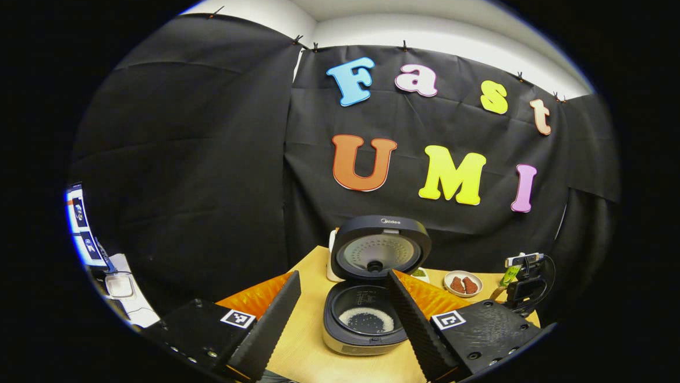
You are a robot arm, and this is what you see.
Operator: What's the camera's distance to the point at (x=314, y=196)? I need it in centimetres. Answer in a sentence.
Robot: In this image, the depth of the point at (x=314, y=196) is roughly 96.0 centimetres.
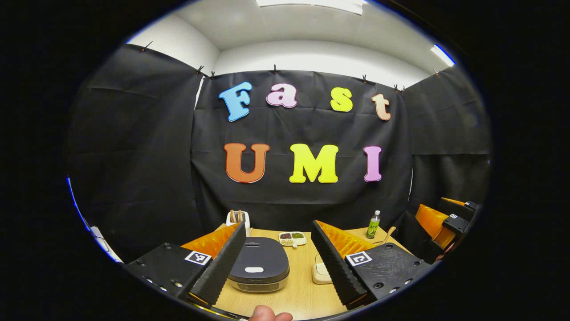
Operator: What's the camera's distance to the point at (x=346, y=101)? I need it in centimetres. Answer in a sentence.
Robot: In this image, the depth of the point at (x=346, y=101) is roughly 94.4 centimetres.
